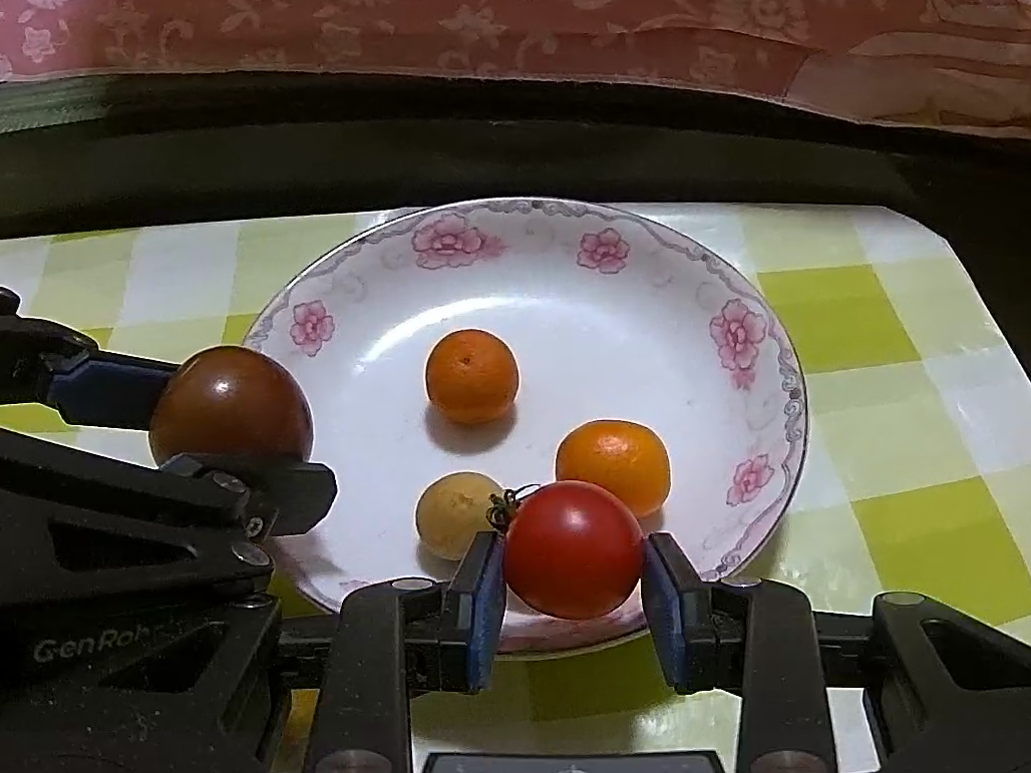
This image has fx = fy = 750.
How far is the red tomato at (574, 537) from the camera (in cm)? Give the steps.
True size ≈ 2.7 cm
Edges: (567, 618), (580, 481)
Size in the image = √((580 - 567)² + (618 - 481)²) = 138 px
Depth = focal length · true size / size in the image = 750 · 2.7 / 138 = 14.7 cm
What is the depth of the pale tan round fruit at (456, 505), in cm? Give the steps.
True size ≈ 2.5 cm
Edges: (439, 556), (469, 471)
Size in the image = √((469 - 439)² + (556 - 471)²) = 90 px
Depth = focal length · true size / size in the image = 750 · 2.5 / 90 = 20.8 cm
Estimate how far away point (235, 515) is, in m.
0.128
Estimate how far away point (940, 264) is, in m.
0.312
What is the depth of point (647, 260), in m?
0.279
